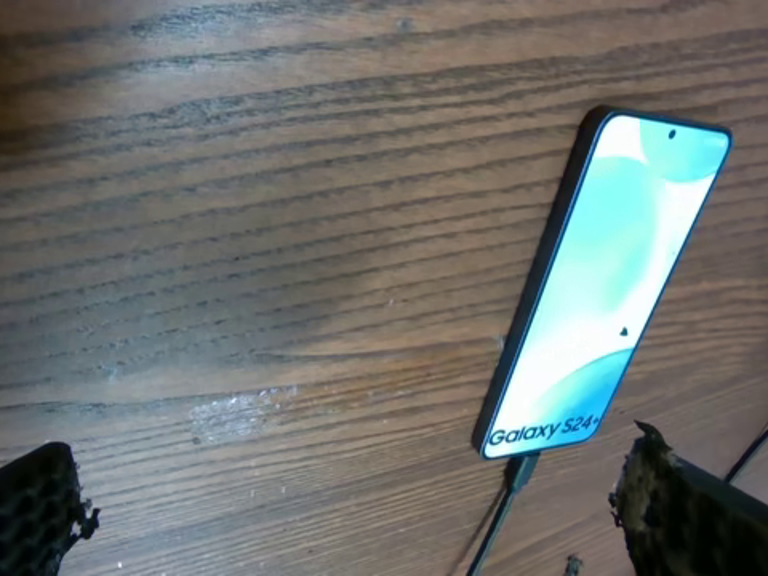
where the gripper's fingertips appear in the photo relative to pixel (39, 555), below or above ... above
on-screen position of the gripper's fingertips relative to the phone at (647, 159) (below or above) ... below
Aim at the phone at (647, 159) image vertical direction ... up
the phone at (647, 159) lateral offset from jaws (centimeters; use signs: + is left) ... -11.6
